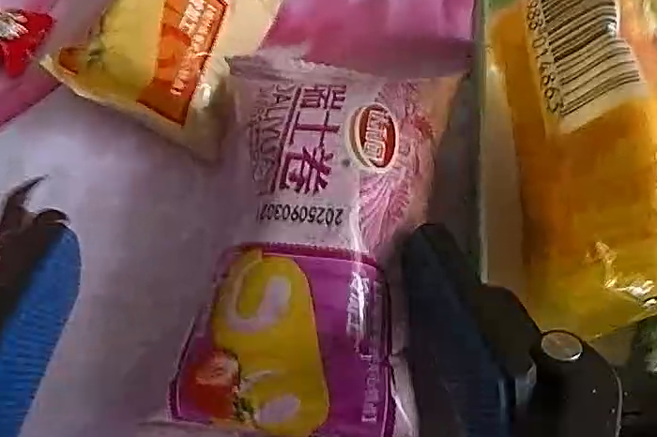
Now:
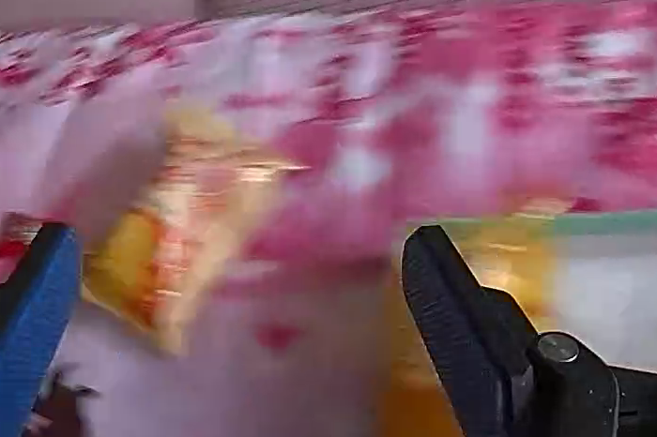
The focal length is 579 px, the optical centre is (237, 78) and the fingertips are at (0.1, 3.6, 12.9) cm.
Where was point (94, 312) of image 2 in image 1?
[77, 111]
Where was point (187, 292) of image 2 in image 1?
[206, 61]
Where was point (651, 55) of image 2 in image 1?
out of view
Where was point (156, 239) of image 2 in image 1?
[167, 0]
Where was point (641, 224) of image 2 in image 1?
out of view
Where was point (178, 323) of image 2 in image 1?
[193, 103]
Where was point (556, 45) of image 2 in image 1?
out of view
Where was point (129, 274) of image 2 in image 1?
[132, 47]
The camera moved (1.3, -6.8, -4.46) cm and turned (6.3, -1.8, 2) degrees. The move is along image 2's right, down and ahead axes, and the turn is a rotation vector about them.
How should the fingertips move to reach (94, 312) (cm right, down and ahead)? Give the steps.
Match in image 1: (77, 111)
Lens distortion: too large to triangulate
Estimated depth ≈ 22.9 cm
Right of the camera ≈ -6.1 cm
Down from the camera ≈ 10.1 cm
From the fingertips = (right, down, depth) - fingertips = (-6.1, 10.1, 22.9) - (0.1, 3.6, 12.9) = (-6.2, 6.5, 10.0) cm
Would closing now pinch that exact spot? no
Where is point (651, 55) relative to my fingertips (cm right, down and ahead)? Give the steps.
Match in image 1: out of view, so can't triangulate
Estimated depth ≈ 25.0 cm
Right of the camera ≈ 22.1 cm
Down from the camera ≈ -1.2 cm
From the fingertips = (right, down, depth) - fingertips = (22.1, -1.2, 25.0) - (0.1, 3.6, 12.9) = (22.0, -4.8, 12.1) cm
Would closing now pinch that exact spot? no
